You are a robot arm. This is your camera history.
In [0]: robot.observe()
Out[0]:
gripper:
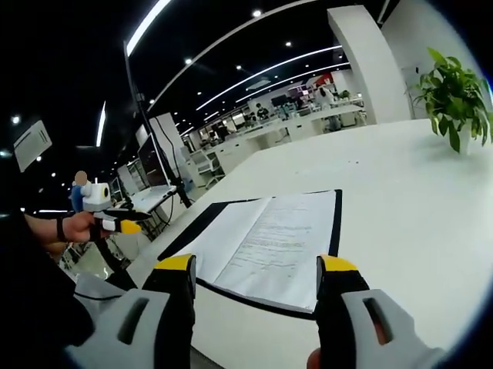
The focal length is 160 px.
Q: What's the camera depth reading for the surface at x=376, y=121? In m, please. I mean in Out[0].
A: 1.88 metres
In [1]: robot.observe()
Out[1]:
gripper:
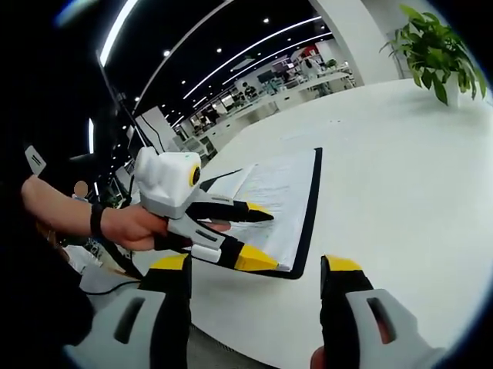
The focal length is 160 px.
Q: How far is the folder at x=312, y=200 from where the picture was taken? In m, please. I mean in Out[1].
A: 0.26 metres
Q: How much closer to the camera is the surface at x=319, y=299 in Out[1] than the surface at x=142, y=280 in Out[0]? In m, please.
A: 0.20 metres
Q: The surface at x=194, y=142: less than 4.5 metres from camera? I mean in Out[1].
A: yes
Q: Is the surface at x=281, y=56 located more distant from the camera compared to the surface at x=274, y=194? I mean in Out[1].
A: yes
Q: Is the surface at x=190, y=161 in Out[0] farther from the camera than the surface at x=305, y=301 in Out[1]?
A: yes
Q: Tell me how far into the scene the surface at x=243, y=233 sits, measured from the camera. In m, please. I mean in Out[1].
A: 0.27 metres
